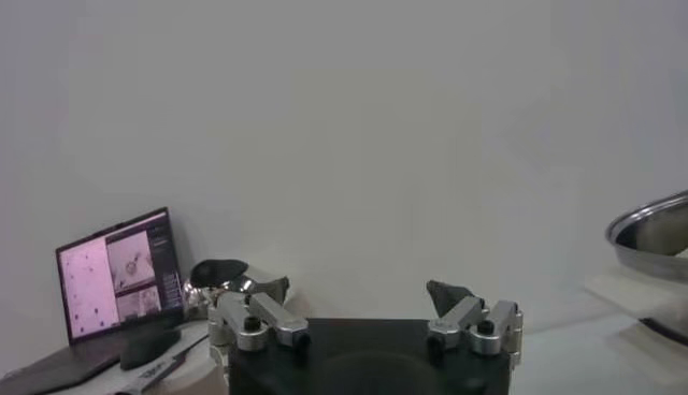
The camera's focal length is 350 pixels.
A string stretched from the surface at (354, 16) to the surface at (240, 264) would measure 55.6 centimetres.
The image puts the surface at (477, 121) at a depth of 65.4 centimetres.
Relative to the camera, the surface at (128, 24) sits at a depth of 85.5 centimetres.
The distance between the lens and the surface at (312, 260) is 75.9 centimetres.
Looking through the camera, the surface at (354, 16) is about 70.4 centimetres away.
